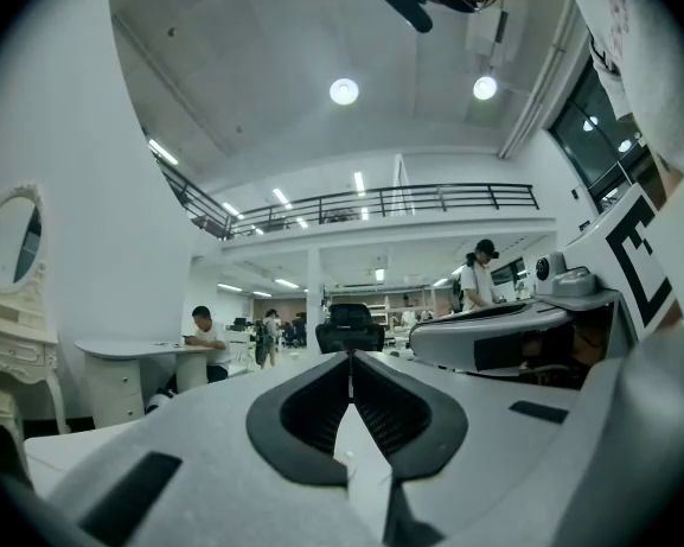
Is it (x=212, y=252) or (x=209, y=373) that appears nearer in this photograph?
(x=209, y=373)

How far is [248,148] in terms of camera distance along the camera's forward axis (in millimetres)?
4236

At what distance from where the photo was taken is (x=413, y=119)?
3.558m

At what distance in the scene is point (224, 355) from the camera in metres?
1.590

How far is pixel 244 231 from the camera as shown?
4.045 m

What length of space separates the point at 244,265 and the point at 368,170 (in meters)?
4.910

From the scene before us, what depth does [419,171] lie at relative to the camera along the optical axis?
12.815 ft

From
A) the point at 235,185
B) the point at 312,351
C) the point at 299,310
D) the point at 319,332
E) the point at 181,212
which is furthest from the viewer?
the point at 299,310

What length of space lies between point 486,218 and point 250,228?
550.3 cm

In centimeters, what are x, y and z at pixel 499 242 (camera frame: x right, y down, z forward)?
(362.7, -67.1, 329.4)

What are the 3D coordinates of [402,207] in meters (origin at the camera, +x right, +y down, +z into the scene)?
(1.418, -1.551, 3.910)

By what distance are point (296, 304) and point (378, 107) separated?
21.344ft

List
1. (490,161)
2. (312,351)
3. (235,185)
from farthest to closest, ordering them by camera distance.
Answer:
1. (235,185)
2. (490,161)
3. (312,351)

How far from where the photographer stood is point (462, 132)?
3.443m

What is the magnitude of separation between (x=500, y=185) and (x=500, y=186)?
7.9cm

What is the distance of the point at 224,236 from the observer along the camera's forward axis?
4.241m

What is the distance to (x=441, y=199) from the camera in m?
3.379

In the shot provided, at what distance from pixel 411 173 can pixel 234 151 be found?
5177 millimetres

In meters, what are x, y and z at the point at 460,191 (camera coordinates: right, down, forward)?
(2.651, -1.808, 3.337)

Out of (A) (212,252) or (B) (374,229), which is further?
(A) (212,252)

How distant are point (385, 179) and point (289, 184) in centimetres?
345.3

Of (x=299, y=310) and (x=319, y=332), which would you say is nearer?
(x=319, y=332)

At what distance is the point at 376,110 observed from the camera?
3365mm
